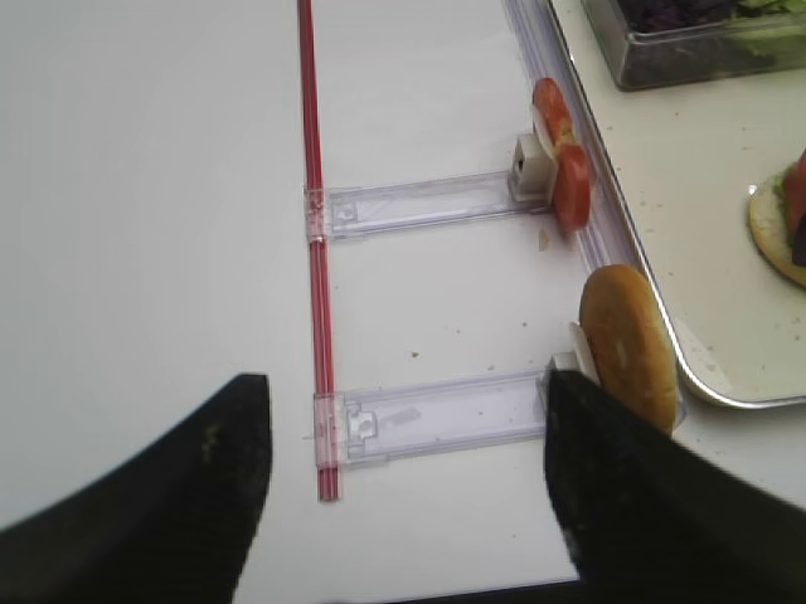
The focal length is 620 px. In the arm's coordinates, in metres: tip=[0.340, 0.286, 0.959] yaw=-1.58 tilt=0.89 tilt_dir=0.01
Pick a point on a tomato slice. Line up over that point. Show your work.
Tomato slice: at (572, 188)
Where the gripper would land: (417, 540)
Offset right in the picture ≈ 0.087 m
Offset up in the picture ≈ 0.169 m
Picture right, in the arm's axes = (cos(yaw), sin(yaw)) = (cos(-1.58), sin(-1.58)) = (-0.009, -1.000)
Picture up, in the arm's axes = (-sin(yaw), cos(yaw)) = (1.000, -0.009)
Move = offset right × picture right + offset up × picture up = 0.087 × (-0.009, -1.000) + 0.169 × (1.000, -0.009) = (0.168, -0.089) m
Goal = tip + move = (0.340, 0.286) + (0.168, -0.089) = (0.508, 0.197) m
Length of the move = √(0.168² + (-0.089)²) = 0.190 m
Lined up already (within 0.02 m)? 0.190 ≥ 0.02, so no
